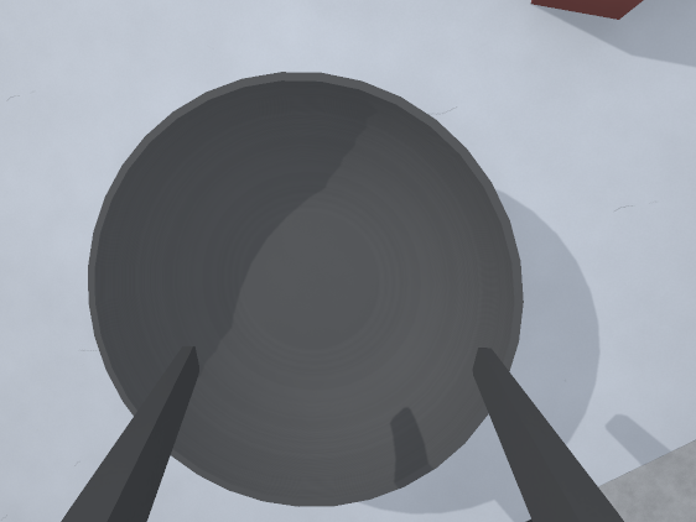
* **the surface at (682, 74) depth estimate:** 168 mm
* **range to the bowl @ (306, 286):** 188 mm
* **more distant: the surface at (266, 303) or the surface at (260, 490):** The surface at (266, 303)
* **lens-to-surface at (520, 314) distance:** 140 mm
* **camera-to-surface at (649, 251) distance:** 178 mm
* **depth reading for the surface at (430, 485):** 200 mm
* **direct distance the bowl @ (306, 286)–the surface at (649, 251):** 156 mm
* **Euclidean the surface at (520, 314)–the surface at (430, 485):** 115 mm
